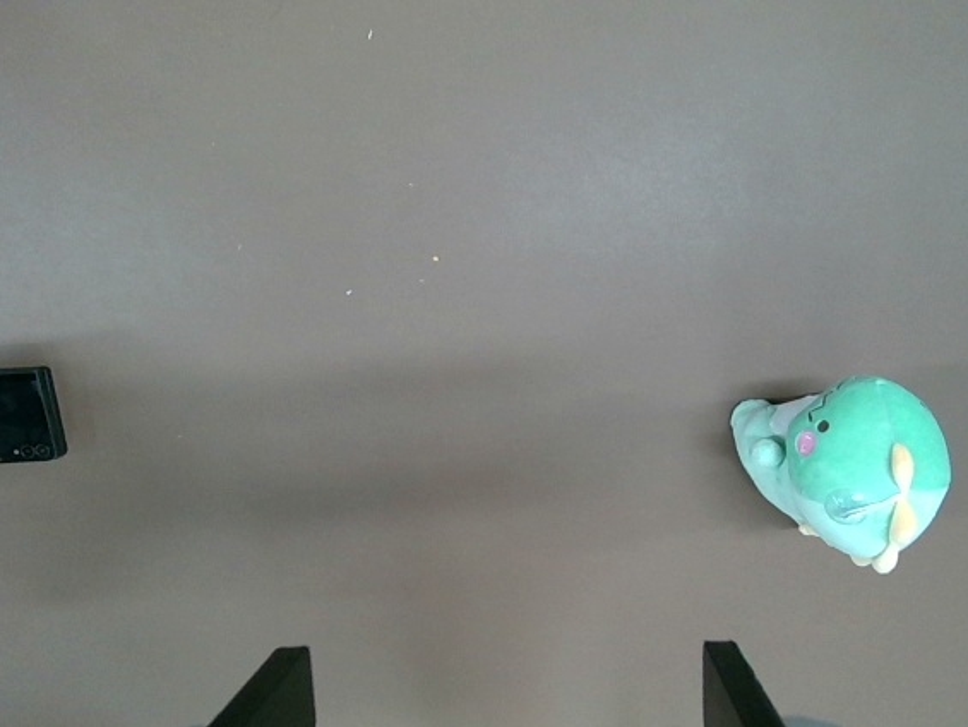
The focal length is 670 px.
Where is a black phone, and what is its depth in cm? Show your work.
Position in the image: (31, 436)
Endpoints: (33, 367), (33, 460)
Size in the image = 460 - 367 = 93 px
True size: about 8.4 cm
Depth = focal length * true size / size in the image = 670 * 8.4 / 93 = 60.5 cm
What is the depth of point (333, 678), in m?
0.65
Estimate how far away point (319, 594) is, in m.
0.63
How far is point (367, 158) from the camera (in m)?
0.55
